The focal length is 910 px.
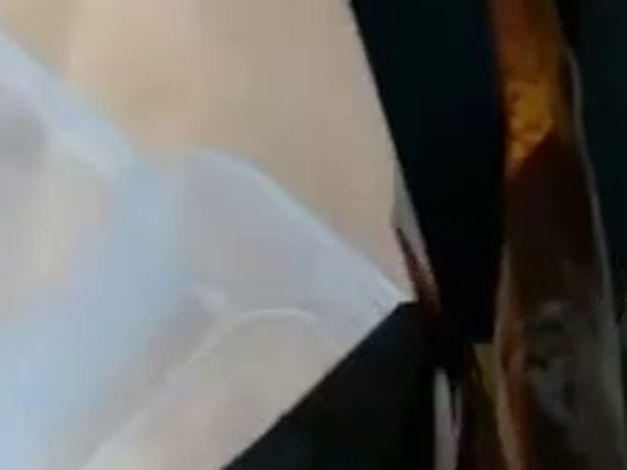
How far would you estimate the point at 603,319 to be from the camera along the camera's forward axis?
2.70 inches

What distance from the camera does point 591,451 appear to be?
7.1 cm

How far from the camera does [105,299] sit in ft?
0.92

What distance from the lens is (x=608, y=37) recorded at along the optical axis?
0.06 meters

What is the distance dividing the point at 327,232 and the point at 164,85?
0.08 m

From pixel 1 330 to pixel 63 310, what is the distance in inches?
0.76

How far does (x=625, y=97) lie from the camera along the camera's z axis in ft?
0.21

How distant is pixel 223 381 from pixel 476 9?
0.21 metres

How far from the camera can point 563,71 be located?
0.220ft

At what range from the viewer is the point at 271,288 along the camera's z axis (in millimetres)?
271

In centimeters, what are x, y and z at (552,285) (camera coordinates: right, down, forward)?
(1.8, 0.4, 6.8)

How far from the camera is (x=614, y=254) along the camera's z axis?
0.226 ft

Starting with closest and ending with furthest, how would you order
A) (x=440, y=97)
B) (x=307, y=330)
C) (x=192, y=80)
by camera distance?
(x=440, y=97) < (x=307, y=330) < (x=192, y=80)

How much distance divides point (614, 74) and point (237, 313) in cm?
21.3

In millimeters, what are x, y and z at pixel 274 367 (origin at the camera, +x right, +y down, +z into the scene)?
(-10, 37, 262)

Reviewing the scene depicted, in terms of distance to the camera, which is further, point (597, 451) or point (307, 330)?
point (307, 330)

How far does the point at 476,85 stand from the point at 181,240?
0.22 metres

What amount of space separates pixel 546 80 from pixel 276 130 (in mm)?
225

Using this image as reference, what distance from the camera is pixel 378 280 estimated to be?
0.855 feet

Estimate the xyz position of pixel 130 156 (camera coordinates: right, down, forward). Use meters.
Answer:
(-0.057, -0.025, 0.296)

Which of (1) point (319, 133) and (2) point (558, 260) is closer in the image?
(2) point (558, 260)

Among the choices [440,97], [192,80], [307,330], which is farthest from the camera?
[192,80]

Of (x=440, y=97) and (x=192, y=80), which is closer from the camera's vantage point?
(x=440, y=97)
